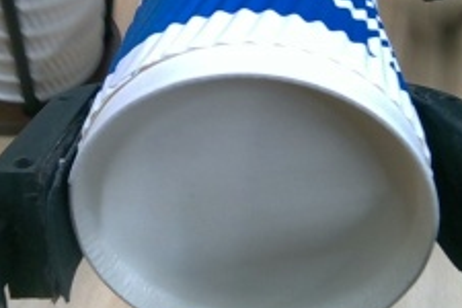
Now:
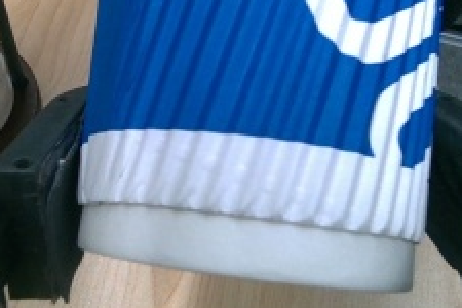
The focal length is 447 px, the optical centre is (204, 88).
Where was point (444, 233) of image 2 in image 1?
on the gripper
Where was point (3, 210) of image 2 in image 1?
on the gripper
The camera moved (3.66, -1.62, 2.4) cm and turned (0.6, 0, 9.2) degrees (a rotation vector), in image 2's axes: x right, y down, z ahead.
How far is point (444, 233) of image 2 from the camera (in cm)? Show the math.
Same point in image 1: it moves with the camera, so can't triangulate
Depth ≈ 8.2 cm
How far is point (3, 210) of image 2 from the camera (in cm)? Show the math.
Same point in image 1: it moves with the camera, so can't triangulate
Depth ≈ 6.7 cm
